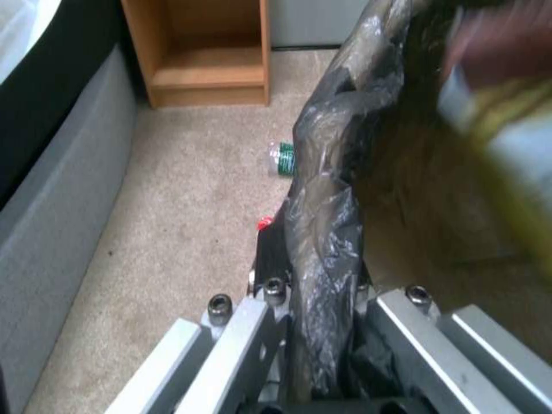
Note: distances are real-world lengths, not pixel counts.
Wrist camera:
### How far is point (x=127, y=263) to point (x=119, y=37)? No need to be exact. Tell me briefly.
They're about 506 mm apart.

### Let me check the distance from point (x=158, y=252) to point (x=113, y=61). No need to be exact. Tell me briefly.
That's roughly 443 mm.

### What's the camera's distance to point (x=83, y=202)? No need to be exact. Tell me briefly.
630 mm from the camera.

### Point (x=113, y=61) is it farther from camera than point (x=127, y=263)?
yes

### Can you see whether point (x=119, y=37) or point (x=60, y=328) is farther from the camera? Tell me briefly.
That would be point (x=119, y=37).

